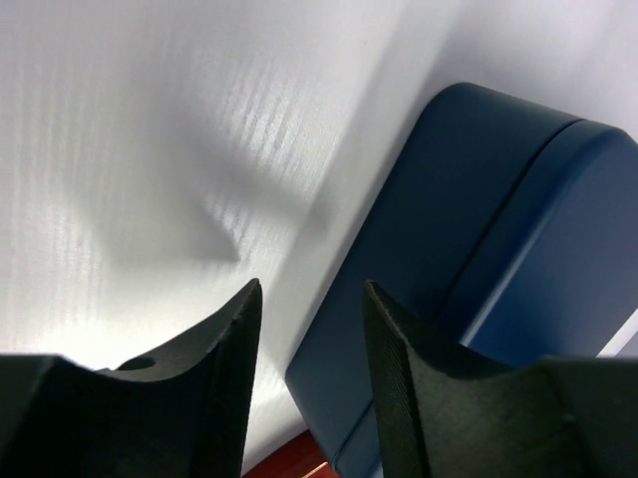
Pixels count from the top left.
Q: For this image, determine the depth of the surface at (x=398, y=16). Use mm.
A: 133 mm
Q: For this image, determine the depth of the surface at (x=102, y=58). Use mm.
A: 100 mm
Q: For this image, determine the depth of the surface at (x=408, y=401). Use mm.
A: 79 mm
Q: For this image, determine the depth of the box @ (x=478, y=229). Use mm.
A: 132 mm
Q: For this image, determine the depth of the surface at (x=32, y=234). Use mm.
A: 113 mm
